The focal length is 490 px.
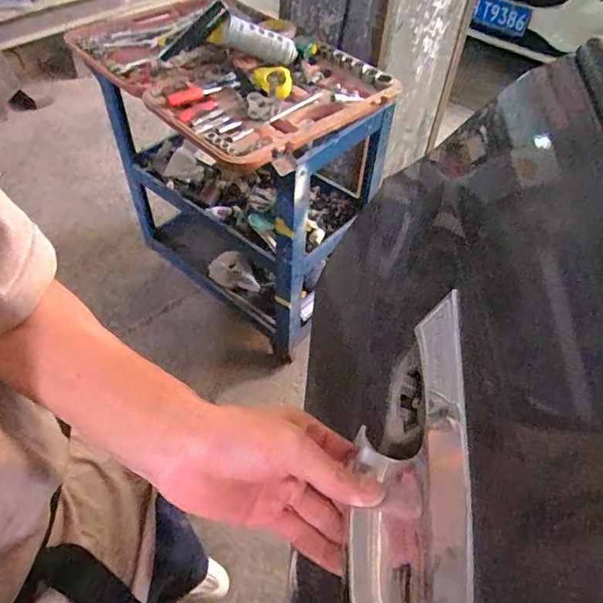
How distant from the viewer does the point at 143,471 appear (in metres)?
0.297

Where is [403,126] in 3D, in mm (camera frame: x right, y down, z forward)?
(308, -529, 1469)

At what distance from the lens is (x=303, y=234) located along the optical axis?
115.2 cm

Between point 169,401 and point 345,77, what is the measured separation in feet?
3.305

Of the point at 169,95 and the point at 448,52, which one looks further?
the point at 448,52

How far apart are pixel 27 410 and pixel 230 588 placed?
106.5 centimetres

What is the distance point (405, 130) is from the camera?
4.893 feet

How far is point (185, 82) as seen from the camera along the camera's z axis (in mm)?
1061

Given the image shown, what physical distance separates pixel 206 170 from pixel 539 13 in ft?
5.715

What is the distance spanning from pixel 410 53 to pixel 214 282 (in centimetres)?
88.2

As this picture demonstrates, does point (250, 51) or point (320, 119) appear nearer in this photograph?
point (320, 119)

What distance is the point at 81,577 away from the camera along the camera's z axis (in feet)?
1.251

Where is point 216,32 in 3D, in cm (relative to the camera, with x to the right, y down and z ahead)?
(-19.6, -62.3, 111.6)

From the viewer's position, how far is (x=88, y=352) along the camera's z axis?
0.313 m

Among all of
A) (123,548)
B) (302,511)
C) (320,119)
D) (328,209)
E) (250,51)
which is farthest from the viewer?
(328,209)

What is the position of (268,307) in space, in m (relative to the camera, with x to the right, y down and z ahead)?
(-0.103, 0.019, 1.546)

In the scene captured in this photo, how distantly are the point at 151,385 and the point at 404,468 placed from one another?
0.163m

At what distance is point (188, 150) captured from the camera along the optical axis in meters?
1.463

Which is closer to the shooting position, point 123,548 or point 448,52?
point 123,548

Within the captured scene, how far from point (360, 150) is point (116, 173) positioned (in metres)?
1.385

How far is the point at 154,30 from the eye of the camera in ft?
4.160

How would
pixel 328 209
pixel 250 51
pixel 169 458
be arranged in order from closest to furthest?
pixel 169 458
pixel 250 51
pixel 328 209

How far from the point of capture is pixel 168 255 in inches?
65.43
